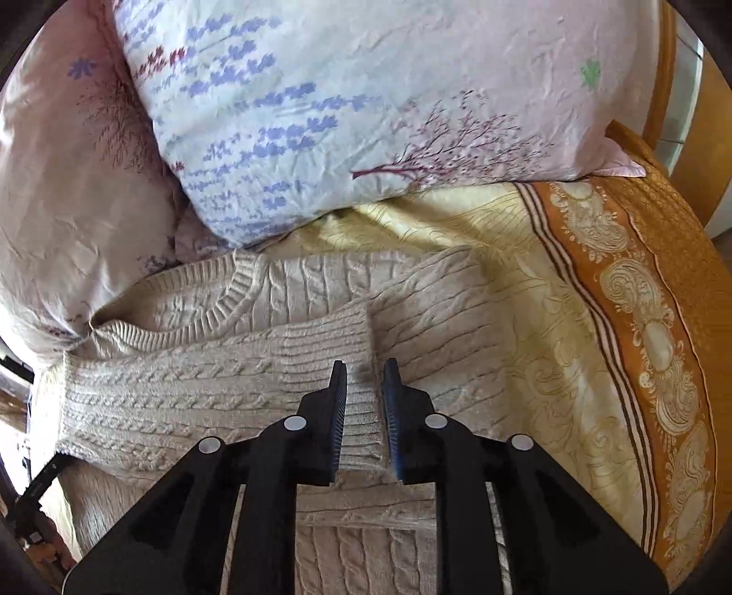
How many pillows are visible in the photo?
Two pillows.
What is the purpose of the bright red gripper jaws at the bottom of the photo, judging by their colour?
The gripper jaws are black rather than bright red, and their colour does not indicate a purpose.
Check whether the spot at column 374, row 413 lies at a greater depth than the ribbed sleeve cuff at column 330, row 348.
nope
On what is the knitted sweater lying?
The sweater is lying on a yellow and gold patterned bed covering.
